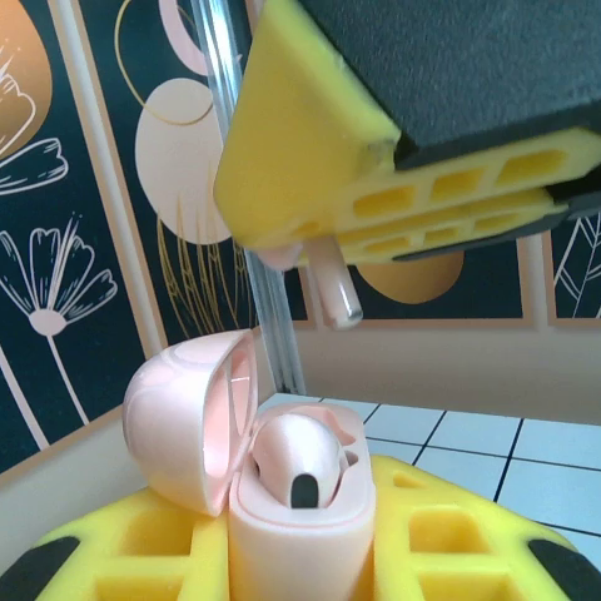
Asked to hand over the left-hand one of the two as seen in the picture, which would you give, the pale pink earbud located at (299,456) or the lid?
the lid

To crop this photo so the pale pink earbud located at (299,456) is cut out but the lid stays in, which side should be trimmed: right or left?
right

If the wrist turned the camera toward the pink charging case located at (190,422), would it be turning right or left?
left

